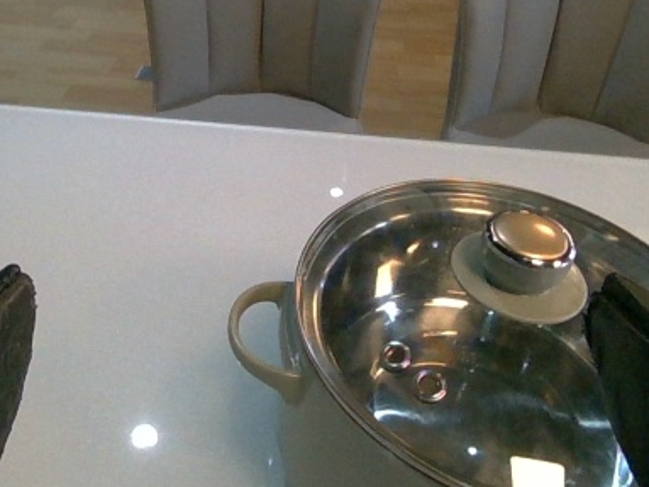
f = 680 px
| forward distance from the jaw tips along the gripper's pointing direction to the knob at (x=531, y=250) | 19 cm |
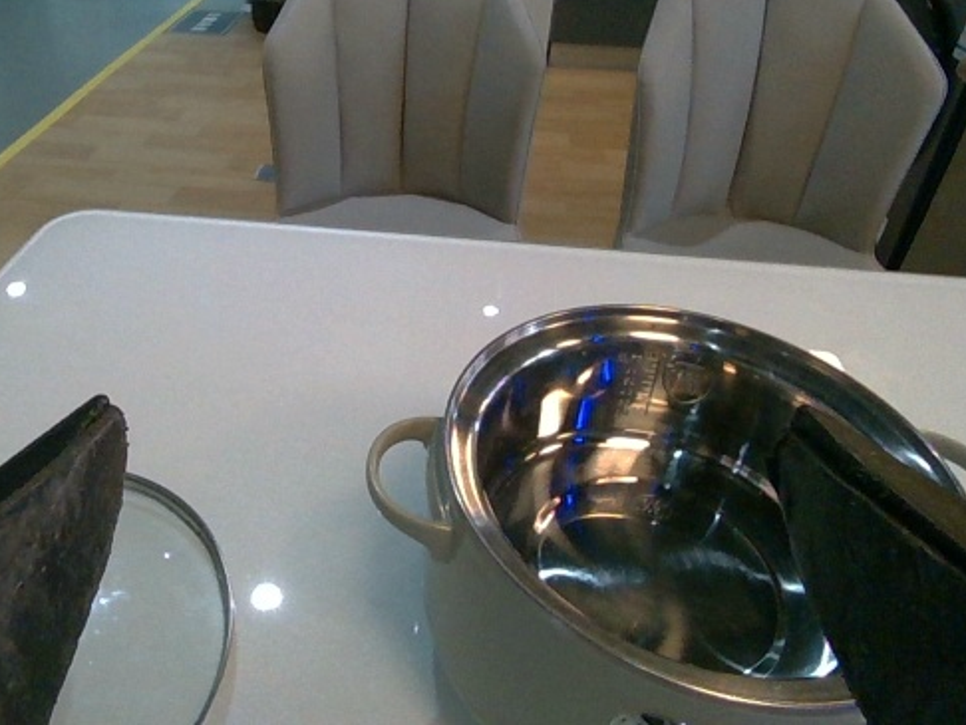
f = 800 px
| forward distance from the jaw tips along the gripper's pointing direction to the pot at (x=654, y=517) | 25 cm |
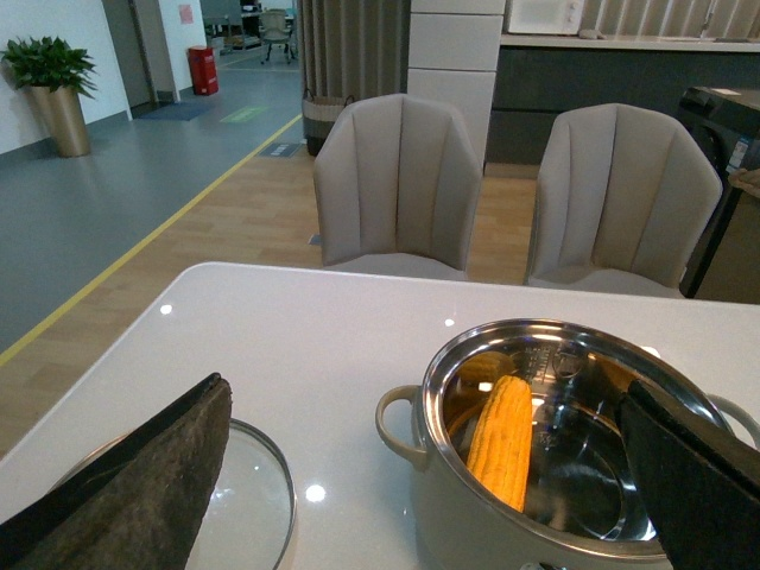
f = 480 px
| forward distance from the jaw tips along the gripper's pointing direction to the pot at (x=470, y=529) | 13 cm |
